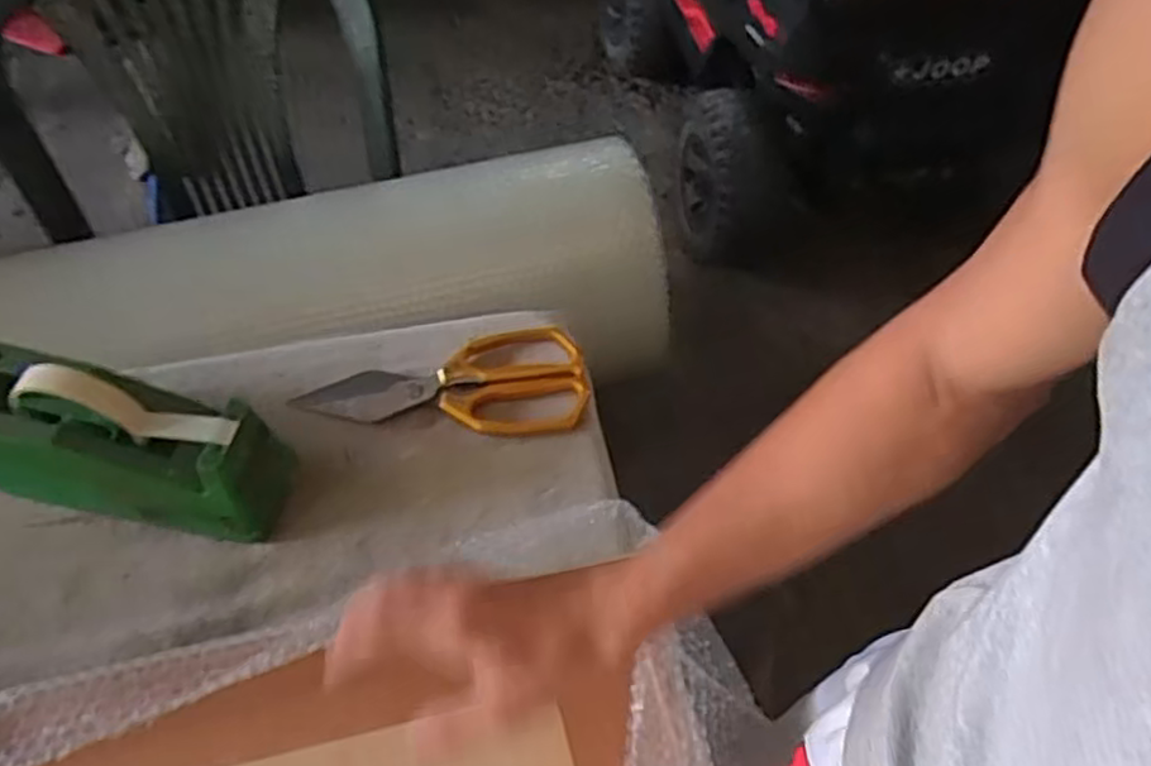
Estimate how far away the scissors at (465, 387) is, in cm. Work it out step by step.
Edges: (293, 404), (587, 368)
True size across the view ≈ 23.6 cm
Apparent size = √((587 − 293)² + (404 − 368)²) = 296 px
Focal length ≈ 840 px
Depth = focal length × true size / apparent size = 840 × 23.6 / 296 = 67.0 cm
